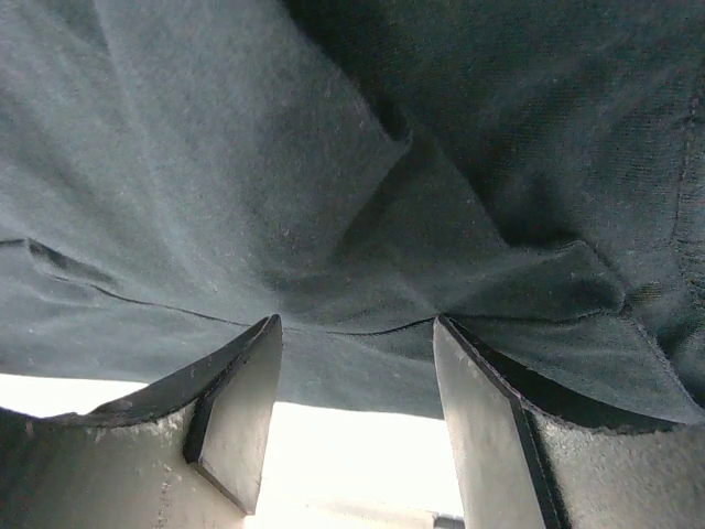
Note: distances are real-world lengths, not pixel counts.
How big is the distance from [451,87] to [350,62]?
0.067 ft

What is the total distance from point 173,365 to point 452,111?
19.6 cm

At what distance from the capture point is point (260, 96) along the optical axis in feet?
0.294

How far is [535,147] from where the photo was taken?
3.65 inches

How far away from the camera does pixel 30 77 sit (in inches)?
4.37

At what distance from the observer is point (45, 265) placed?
0.168 meters

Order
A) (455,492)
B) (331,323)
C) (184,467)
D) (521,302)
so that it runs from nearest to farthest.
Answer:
1. (184,467)
2. (521,302)
3. (331,323)
4. (455,492)

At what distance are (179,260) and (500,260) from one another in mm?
107

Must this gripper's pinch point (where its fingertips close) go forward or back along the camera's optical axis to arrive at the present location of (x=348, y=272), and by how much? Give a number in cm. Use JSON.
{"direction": "back", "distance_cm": 2.1}

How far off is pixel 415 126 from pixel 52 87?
97 millimetres

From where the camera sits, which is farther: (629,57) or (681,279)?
(681,279)

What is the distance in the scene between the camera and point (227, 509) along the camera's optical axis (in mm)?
88

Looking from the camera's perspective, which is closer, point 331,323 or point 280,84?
point 280,84

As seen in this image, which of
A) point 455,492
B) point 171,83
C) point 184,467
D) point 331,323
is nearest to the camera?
point 184,467

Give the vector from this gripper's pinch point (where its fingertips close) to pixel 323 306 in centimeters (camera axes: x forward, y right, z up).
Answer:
(-0.4, -1.1, 0.6)

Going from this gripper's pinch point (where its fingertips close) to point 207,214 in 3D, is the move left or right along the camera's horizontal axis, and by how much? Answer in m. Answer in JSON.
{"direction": "left", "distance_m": 0.041}

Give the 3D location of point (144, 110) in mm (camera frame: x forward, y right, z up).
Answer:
(102, -51, 38)

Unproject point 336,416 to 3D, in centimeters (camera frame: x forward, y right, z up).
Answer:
(24.8, -1.4, -8.3)

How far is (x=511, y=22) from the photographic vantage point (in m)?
0.074

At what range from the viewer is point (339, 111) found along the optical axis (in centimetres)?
9.0

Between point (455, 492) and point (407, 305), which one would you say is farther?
point (455, 492)

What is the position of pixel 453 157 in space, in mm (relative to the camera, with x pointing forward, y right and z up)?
(98, 21, 26)

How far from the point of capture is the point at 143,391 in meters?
0.083

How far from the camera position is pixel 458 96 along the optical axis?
8.8cm

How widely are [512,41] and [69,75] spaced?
0.107 metres

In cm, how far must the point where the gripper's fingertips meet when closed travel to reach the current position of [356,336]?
1.2

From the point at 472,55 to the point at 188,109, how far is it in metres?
0.062
